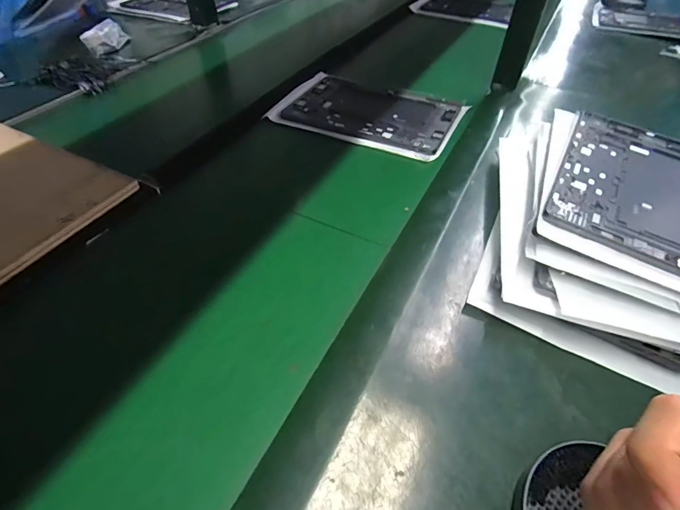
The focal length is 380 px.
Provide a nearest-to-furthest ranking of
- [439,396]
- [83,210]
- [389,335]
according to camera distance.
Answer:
[439,396]
[389,335]
[83,210]

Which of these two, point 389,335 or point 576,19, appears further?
point 576,19

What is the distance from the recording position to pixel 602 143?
1.513 feet

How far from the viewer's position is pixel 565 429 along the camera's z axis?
292 mm

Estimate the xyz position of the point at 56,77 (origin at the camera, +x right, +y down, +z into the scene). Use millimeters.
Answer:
(-506, -315, 671)

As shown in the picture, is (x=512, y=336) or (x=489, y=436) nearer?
(x=489, y=436)

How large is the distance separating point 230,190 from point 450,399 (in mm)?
752

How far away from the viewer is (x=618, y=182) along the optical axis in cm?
40.8

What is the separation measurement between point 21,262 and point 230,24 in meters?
0.757

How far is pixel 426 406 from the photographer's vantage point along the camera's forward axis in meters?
0.296

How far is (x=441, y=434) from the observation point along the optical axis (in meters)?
0.283

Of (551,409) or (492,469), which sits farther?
(551,409)

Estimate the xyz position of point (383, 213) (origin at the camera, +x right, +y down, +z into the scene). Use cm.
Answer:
(5.4, -5.1, 47.0)

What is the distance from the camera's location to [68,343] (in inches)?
15.25

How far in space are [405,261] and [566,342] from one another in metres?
0.161

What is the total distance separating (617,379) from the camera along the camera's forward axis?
0.322 meters

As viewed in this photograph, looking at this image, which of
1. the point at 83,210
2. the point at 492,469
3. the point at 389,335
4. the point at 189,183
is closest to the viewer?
the point at 492,469

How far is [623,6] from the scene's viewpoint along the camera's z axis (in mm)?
1014

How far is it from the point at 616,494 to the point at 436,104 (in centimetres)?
59.2

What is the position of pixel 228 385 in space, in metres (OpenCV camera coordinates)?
(-0.094, 0.110, 0.320)

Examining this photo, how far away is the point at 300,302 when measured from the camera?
36.8 centimetres

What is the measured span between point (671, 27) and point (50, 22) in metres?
1.441

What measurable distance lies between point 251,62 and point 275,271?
2.563 ft
